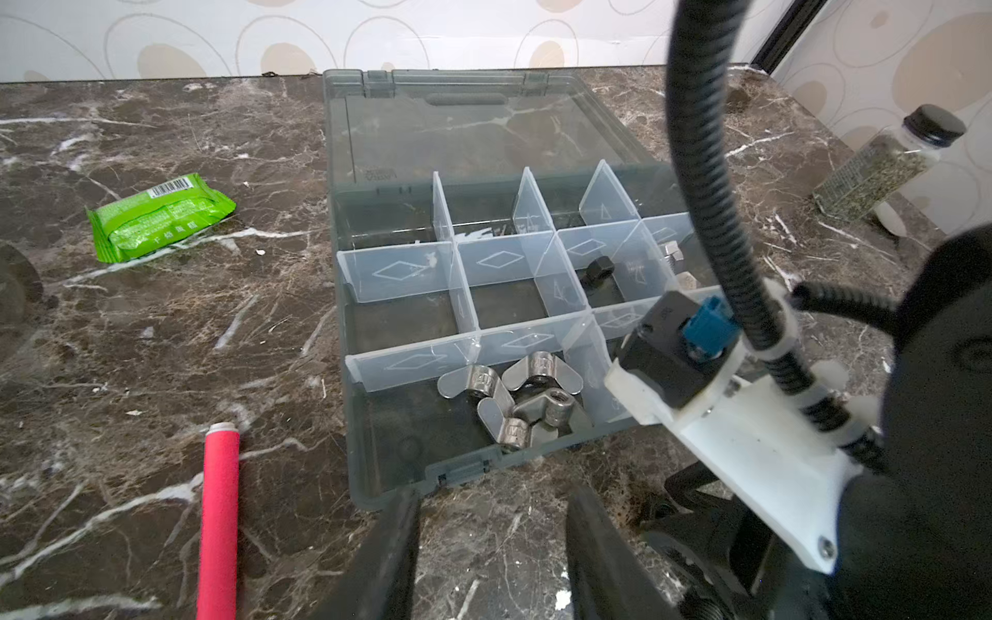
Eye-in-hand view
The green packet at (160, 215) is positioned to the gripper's left.
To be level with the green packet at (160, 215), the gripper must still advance 191mm.
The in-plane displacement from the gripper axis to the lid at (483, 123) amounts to 5mm to the left and 85mm up.
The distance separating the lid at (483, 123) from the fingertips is 383mm.
